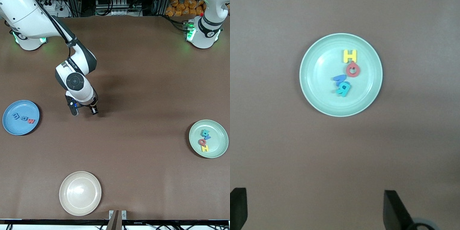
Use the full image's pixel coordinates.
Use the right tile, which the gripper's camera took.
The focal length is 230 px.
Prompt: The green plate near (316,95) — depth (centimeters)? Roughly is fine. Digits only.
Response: 58

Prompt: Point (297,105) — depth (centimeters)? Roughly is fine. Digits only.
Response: 59

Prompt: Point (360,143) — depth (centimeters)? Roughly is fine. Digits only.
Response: 63

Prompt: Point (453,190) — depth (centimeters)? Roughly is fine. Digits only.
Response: 68

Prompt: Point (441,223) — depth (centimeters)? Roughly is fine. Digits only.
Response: 70

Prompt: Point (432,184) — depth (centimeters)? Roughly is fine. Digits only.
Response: 67

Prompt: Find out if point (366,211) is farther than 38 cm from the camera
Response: yes

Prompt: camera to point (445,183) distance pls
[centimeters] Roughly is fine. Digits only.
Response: 67

